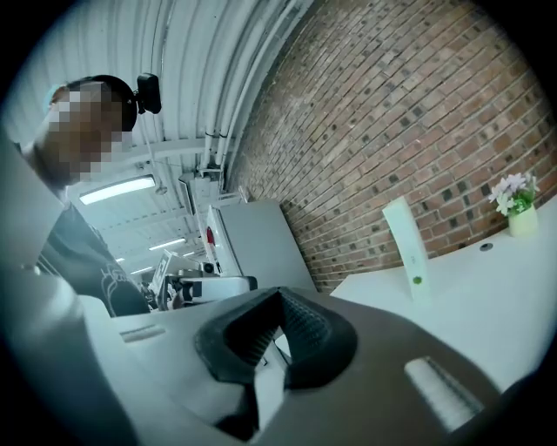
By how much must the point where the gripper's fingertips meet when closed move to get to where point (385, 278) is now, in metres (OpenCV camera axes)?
(0.523, 0.215, 0.395)

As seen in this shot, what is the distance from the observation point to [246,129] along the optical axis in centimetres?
134.6

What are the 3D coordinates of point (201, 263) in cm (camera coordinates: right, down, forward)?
(-13.9, 7.4, 21.4)

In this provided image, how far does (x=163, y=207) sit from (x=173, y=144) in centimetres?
178.3

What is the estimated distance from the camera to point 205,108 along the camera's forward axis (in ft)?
3.886

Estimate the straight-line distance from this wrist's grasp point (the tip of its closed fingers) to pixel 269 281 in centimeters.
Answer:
80.1

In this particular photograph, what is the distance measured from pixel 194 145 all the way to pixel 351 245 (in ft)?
6.948

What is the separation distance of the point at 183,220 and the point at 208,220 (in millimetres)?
2819

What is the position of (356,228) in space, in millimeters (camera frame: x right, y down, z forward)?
(448, 36, 693)

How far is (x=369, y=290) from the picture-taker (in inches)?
19.53

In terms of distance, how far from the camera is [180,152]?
1.402 m

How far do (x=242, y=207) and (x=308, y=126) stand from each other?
0.720 metres

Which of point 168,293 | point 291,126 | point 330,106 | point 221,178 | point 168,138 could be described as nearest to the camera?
point 168,293

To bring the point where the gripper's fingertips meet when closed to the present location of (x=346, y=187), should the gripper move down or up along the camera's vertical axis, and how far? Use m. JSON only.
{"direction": "up", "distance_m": 0.248}

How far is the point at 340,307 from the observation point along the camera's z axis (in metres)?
0.065

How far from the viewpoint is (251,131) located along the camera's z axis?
1.293 meters

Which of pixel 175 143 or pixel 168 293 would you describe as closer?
pixel 168 293

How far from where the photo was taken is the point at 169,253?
175 mm

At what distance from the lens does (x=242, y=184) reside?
1.778 metres

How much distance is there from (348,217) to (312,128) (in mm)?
603

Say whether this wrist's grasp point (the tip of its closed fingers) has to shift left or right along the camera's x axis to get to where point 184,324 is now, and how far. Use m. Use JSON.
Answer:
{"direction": "left", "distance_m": 0.038}

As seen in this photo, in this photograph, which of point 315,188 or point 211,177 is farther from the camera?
point 211,177

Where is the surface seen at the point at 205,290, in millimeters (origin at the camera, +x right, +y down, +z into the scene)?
(-82, 77, 129)

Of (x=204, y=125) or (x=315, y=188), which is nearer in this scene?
(x=315, y=188)

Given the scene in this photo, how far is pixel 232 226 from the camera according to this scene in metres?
0.844

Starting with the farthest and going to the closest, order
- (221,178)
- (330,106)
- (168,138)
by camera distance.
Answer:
(221,178) → (168,138) → (330,106)

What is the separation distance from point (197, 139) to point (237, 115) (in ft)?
2.657
